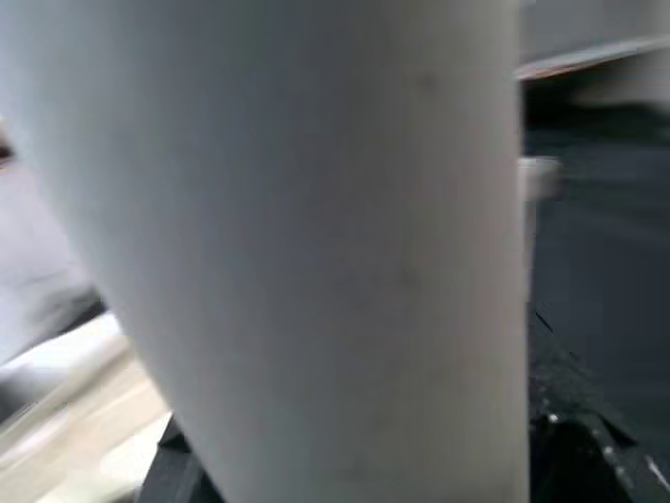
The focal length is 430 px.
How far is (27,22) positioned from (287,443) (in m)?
0.056

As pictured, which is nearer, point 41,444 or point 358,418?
point 358,418

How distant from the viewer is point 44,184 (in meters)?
0.052

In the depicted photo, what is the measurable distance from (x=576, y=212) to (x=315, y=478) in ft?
1.262

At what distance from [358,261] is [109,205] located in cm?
2.9

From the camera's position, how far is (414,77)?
0.044 m

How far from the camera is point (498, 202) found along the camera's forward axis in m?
0.052

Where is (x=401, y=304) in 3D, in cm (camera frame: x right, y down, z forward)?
(0.8, 0.7, 5.0)

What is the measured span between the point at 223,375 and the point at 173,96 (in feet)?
0.111

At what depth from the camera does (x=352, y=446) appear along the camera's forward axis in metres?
0.058

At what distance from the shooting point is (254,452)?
0.060 m

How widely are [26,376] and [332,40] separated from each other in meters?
0.361

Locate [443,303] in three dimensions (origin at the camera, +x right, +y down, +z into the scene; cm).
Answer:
(1.3, 0.7, 5.1)

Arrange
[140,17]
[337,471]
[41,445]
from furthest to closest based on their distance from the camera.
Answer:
[41,445]
[337,471]
[140,17]

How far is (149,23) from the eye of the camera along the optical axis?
0.132 ft

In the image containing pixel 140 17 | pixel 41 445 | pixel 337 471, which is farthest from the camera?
pixel 41 445

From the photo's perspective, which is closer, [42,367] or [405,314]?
[405,314]

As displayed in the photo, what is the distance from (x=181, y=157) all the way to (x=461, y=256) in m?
0.033

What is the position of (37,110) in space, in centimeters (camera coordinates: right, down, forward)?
(-3.2, -1.4, 4.6)

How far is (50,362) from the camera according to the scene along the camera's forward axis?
12.36 inches

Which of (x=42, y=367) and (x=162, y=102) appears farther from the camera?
(x=42, y=367)

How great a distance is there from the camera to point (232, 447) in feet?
0.199

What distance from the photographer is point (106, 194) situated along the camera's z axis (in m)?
0.048
